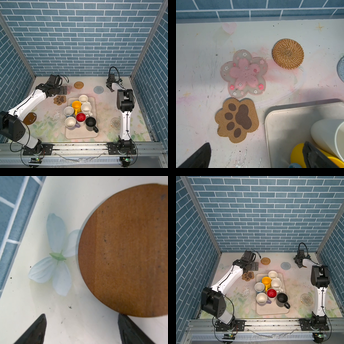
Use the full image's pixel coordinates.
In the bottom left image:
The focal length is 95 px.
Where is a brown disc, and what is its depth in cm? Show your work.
Location: (148, 249)
Opposite edges: (145, 184), (145, 317)
Span in the image = 317 - 184 = 133 px
Real span ≈ 11.2 cm
Depth = focal length × real span / span in the image = 95 × 11.2 / 133 = 8.0 cm
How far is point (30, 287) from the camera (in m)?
0.16
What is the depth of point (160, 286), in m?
0.08
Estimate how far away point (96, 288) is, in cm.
10.1
